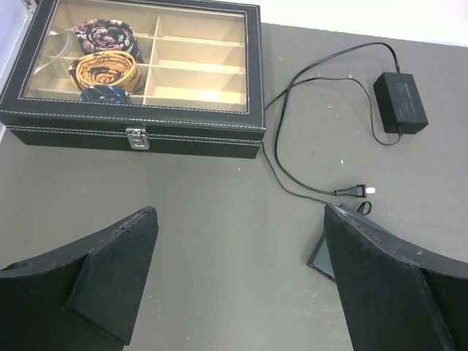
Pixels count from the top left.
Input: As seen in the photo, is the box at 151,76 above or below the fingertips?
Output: The box at 151,76 appears above the fingertips in the photo.
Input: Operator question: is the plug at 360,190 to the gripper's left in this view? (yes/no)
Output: no
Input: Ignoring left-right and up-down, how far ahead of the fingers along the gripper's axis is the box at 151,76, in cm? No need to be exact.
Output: I'd say 32 cm.
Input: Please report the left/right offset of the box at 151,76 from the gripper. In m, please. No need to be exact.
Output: About 0.14 m to the left.
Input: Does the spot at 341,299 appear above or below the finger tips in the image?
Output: The spot at 341,299 appears below the finger tips in the image.
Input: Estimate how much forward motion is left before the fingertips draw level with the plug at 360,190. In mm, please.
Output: Something like 179 mm.
